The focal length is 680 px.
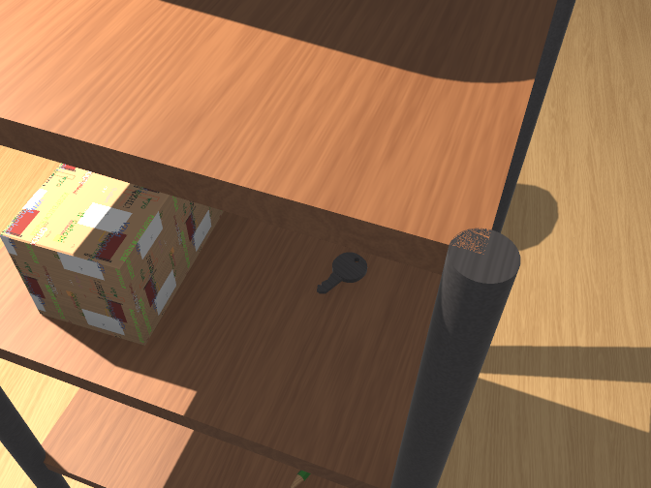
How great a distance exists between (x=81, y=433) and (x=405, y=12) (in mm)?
463

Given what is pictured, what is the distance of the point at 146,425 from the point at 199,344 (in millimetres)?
217

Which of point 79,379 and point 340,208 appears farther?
point 79,379

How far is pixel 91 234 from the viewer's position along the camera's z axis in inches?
14.56

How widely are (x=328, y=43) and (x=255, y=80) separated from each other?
3.8 centimetres

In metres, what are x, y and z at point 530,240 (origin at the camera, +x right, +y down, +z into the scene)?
(0.309, -0.005, 1.026)

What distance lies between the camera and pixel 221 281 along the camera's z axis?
44.6 centimetres

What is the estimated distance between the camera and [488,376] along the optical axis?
2.865 ft

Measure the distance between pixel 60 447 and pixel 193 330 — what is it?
0.796 ft

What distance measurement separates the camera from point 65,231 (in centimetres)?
37.1

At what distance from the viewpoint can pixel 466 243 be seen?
207 millimetres

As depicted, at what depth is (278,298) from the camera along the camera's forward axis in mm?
438

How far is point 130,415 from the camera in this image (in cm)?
59.7

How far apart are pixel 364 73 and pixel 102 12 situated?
0.382 feet

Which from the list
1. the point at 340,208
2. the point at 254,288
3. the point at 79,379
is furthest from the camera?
the point at 254,288

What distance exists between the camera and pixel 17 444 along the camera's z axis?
530 millimetres

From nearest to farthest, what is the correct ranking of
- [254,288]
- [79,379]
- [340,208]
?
[340,208] → [79,379] → [254,288]

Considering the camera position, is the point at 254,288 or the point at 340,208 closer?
the point at 340,208

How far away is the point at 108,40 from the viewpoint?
0.274 metres

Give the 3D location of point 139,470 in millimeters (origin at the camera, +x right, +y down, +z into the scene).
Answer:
(-155, 188, 566)

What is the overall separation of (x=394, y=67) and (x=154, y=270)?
0.661 feet

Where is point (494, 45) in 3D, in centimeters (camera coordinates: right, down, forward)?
(6.9, -8.1, 27.8)
